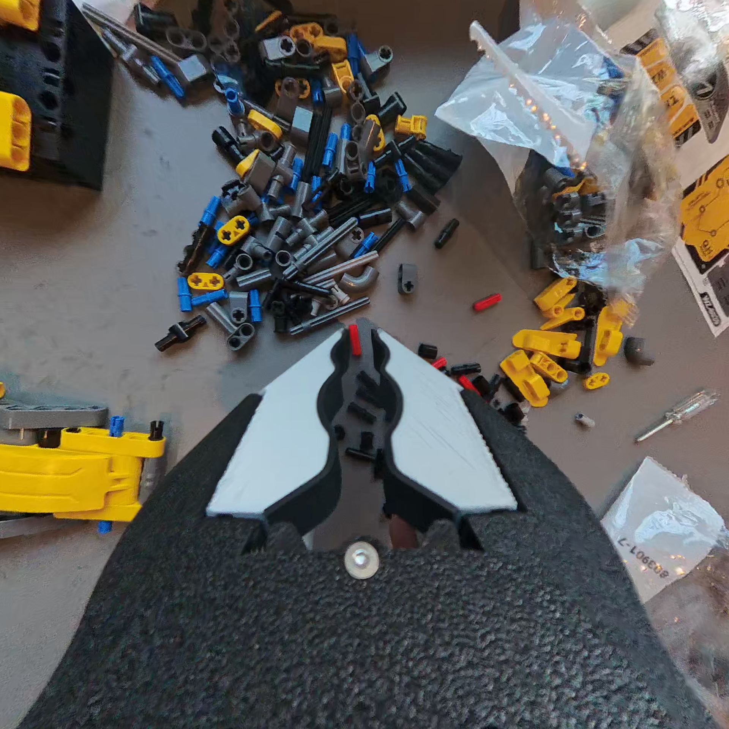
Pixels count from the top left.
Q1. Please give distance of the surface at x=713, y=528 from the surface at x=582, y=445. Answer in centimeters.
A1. 8.2cm.

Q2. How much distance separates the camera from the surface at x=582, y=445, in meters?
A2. 0.192m.

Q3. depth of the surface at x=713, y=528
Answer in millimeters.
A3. 179mm.

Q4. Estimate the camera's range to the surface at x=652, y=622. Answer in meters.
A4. 0.192m.

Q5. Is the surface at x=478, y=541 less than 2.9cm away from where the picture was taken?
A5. No.

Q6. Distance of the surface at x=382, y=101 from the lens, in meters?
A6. 0.152m.

